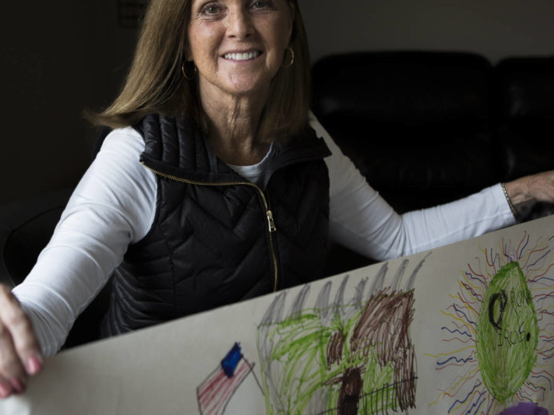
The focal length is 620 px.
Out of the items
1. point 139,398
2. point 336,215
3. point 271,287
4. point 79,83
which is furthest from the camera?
point 79,83

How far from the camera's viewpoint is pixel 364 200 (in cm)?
128

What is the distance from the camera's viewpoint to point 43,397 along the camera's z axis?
1.82ft

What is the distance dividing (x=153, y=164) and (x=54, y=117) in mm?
1381

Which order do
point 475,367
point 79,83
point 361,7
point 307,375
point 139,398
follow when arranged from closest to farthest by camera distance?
point 139,398 → point 307,375 → point 475,367 → point 79,83 → point 361,7

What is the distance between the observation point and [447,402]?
0.86 meters

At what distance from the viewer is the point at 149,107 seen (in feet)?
3.51

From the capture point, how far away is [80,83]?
8.08 feet

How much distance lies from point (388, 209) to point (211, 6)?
551 millimetres

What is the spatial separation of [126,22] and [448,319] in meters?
2.36

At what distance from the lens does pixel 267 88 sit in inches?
45.7

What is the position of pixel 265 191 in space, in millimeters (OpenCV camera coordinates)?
(-20, -28, 1064)

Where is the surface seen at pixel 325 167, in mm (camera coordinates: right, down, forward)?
(92, -75, 1173)

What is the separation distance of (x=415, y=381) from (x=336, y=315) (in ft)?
0.57

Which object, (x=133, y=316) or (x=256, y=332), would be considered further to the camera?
(x=133, y=316)

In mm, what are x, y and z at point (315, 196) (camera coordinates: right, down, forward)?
(71, -20, 1128)

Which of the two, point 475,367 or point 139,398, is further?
point 475,367

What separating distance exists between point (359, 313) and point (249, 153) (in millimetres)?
472

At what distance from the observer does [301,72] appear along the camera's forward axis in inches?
49.2

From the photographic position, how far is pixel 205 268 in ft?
3.37

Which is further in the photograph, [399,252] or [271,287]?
[399,252]

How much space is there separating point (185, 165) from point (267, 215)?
162mm

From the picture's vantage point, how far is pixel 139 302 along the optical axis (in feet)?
3.51
